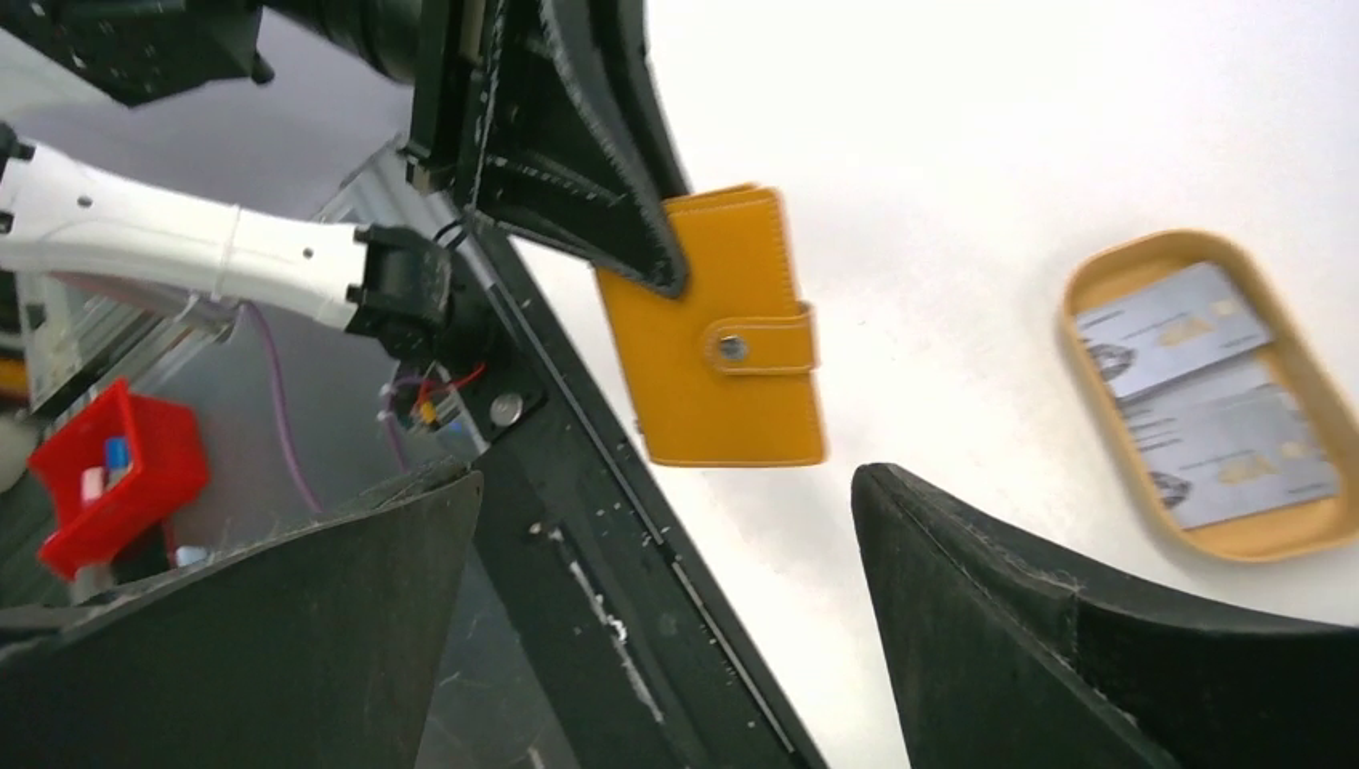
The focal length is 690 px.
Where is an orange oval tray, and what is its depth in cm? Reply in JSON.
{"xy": [1090, 281], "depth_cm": 43.3}
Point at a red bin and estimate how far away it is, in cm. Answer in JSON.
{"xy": [120, 473], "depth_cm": 70.0}
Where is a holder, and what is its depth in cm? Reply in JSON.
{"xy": [721, 345], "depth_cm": 24.6}
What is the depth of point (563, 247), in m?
0.245
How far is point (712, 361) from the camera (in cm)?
24.9
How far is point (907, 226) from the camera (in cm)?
51.3
